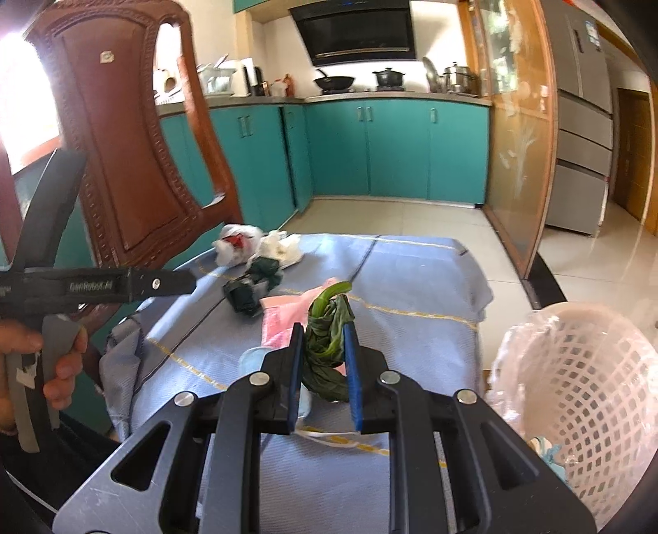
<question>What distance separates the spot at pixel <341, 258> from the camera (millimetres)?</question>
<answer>approx. 381 mm</answer>
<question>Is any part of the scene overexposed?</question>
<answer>Yes, the far left edge is washed out.</answer>
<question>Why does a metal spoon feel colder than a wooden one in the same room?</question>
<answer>Metal conducts heat away from your hand faster than wood does.</answer>
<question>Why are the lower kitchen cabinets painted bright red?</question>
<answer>They're teal, not red.</answer>
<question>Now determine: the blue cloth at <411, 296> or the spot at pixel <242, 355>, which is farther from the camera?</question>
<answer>the blue cloth at <411, 296></answer>
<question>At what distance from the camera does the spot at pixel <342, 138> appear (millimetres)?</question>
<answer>approx. 1578 mm</answer>
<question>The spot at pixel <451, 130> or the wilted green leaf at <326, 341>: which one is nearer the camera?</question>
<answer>the wilted green leaf at <326, 341></answer>
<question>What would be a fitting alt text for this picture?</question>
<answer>Gripper jaws reach toward a bundle of green leaves among crumpled scraps on a cloth-covered surface, with a kitchen behind.</answer>
